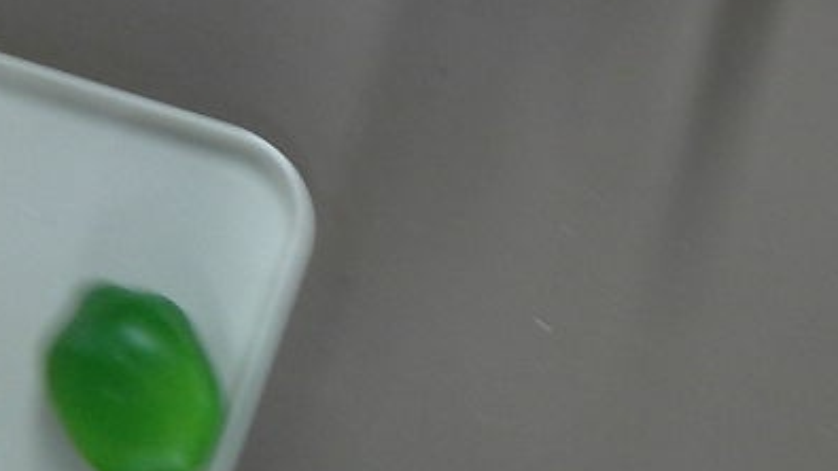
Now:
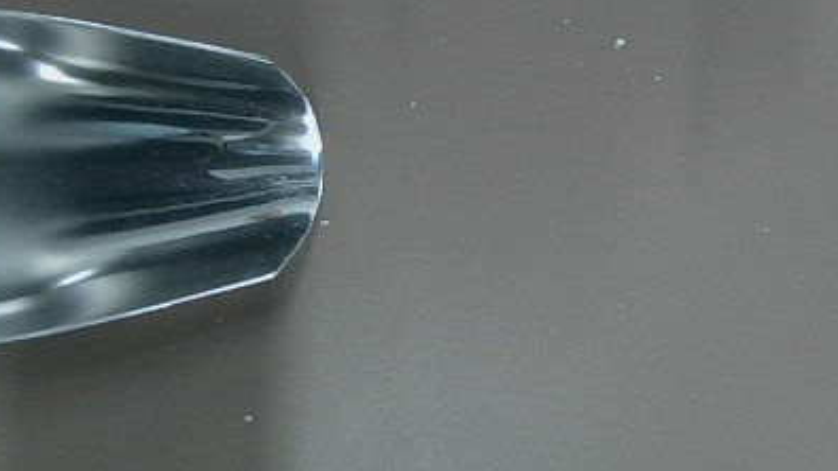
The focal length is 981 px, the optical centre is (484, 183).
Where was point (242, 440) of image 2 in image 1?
out of view
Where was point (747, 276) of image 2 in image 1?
out of view
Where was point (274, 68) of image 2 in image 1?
out of view
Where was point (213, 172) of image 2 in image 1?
out of view
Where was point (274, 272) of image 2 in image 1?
out of view
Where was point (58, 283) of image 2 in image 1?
out of view
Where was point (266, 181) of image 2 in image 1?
out of view
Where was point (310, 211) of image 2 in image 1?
out of view
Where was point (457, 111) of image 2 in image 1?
out of view
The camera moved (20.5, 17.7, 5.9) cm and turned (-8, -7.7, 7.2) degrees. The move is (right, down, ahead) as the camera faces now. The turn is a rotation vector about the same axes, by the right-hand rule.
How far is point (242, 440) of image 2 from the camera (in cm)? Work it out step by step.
In image 1: out of view, so can't triangulate
Depth by eye ≈ 33.1 cm
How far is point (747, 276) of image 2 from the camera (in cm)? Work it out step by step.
In image 1: out of view, so can't triangulate
Depth by eye ≈ 33.2 cm
